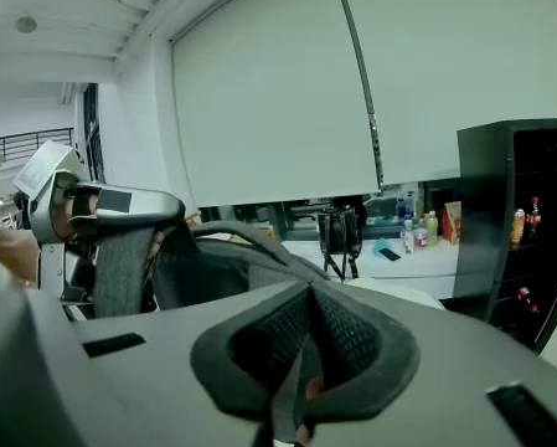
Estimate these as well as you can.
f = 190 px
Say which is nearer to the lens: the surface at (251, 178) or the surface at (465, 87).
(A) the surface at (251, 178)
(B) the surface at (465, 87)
(B) the surface at (465, 87)
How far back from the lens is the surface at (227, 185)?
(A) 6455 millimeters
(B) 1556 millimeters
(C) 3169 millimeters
(B) 1556 millimeters
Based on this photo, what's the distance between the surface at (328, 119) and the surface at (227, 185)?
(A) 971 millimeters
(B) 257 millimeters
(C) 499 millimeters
(A) 971 millimeters
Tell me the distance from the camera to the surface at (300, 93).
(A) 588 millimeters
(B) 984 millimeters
(B) 984 millimeters
